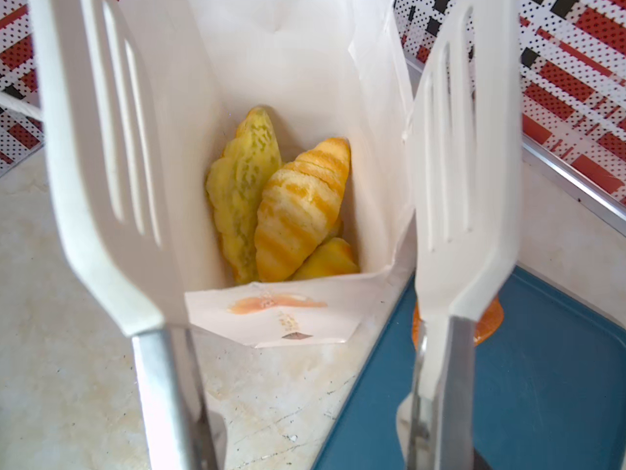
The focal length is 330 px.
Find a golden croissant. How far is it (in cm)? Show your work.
Location: (249, 160)
Edges: (205, 186), (260, 197)
Apparent size = √((260 − 205)² + (197 − 186)²) = 56 px
True size ≈ 4.9 cm
Distance from the camera = focal length × true size / apparent size = 330 × 4.9 / 56 = 28.9 cm
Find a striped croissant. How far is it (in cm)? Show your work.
Location: (304, 190)
Edges: (261, 199), (337, 218)
Apparent size = √((337 − 261)² + (218 − 199)²) = 78 px
True size ≈ 6.7 cm
Distance from the camera = focal length × true size / apparent size = 330 × 6.7 / 78 = 28.3 cm
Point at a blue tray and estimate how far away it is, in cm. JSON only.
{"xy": [558, 366], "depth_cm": 37.1}
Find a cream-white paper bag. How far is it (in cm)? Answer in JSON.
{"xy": [285, 39], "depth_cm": 25.7}
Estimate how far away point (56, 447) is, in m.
0.346
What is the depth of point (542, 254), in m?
0.419
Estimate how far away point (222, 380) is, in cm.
36.8
